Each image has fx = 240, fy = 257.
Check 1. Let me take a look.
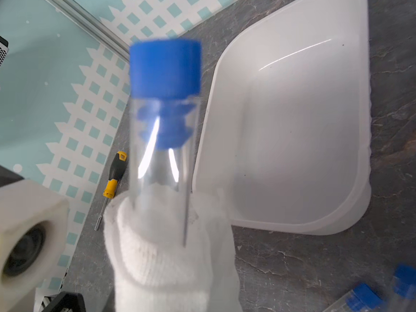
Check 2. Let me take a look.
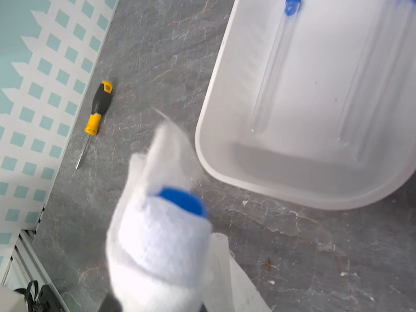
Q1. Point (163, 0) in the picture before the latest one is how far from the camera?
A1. Estimated at 59.9 centimeters.

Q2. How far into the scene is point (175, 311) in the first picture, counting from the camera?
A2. Roughly 6.4 centimeters.

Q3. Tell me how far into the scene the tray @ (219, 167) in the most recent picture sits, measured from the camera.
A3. Looks like 24.6 centimeters.

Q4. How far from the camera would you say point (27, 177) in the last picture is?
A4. It's about 52.9 centimeters away.

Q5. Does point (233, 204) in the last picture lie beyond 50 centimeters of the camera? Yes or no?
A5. no

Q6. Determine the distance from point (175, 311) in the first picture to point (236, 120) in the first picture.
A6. Looks like 31.9 centimeters.

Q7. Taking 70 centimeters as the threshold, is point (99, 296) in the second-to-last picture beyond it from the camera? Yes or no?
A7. no

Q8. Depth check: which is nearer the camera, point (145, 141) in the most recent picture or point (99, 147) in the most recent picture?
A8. I'd say point (145, 141) in the most recent picture.

